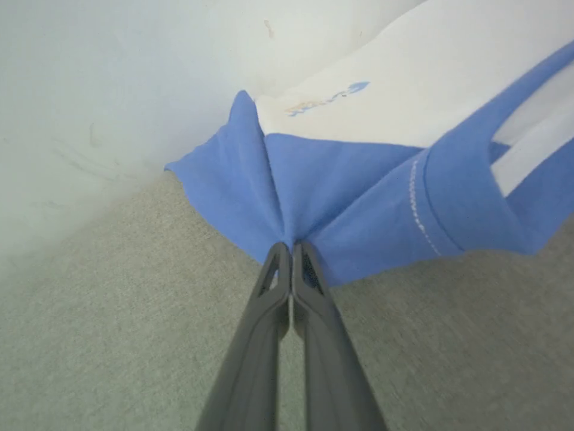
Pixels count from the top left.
Depth-wise, of pixel <127, 273> and pixel <475, 364>, the nearer is pixel <475, 364>.
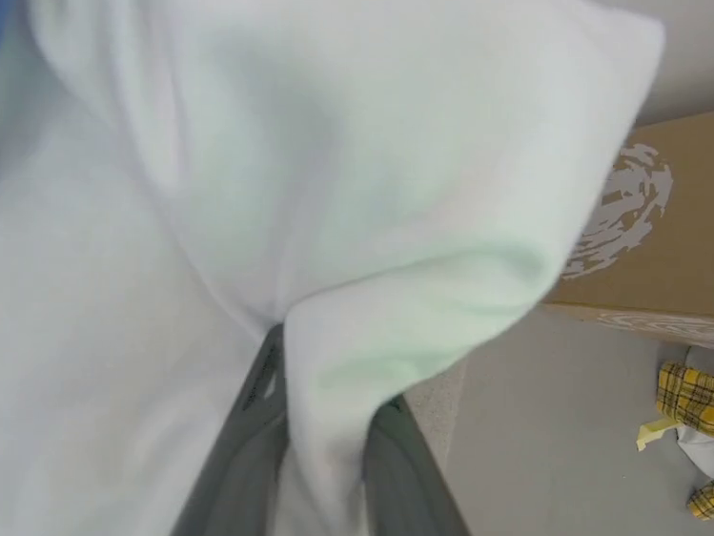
Depth-wise, of pixel <620, 240> and pixel <687, 28>, the nearer is pixel <687, 28>.
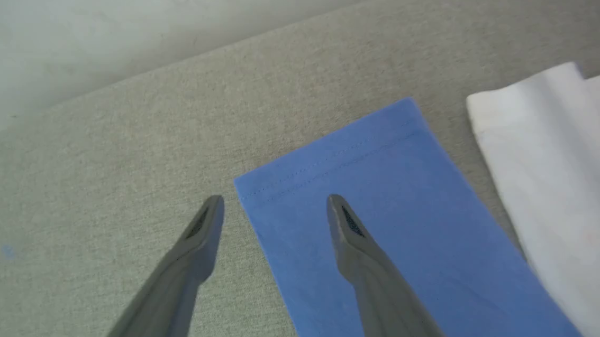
Depth-wise, of pixel <329, 137> and pixel <346, 241>, the nearer is pixel <346, 241>.
